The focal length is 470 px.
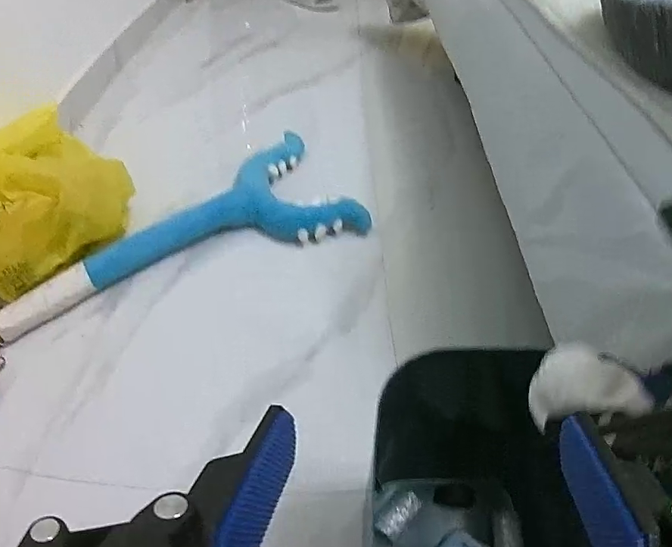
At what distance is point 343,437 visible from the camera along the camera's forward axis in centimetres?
55.3

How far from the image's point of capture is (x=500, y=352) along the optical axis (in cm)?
31.3

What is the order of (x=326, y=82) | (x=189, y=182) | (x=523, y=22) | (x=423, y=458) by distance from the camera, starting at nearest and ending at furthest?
(x=423, y=458) < (x=523, y=22) < (x=189, y=182) < (x=326, y=82)

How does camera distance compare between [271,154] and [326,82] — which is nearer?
[271,154]

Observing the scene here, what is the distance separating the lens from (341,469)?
52.6 centimetres

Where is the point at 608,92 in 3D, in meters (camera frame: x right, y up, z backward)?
(0.257, 0.183, -0.373)

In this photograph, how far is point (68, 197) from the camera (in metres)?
0.61

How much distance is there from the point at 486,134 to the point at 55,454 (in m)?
0.75

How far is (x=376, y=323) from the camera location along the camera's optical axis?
664mm

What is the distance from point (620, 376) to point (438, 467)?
1.134 feet

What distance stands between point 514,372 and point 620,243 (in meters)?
0.14

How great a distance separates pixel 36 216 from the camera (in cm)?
58.3

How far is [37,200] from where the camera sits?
58.7cm

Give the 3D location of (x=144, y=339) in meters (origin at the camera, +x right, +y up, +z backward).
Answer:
(-0.278, -0.089, -0.624)

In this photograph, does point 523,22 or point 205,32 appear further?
point 205,32

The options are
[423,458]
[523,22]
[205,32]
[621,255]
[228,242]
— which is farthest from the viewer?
[205,32]

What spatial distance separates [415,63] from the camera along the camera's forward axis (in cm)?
122.5

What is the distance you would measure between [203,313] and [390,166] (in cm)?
46.5

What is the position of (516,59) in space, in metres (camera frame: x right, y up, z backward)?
(0.235, 0.299, -0.558)

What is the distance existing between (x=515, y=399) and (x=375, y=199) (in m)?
0.53

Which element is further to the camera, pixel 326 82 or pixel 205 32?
pixel 205 32

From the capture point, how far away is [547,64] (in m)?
0.48

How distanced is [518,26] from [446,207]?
359 millimetres
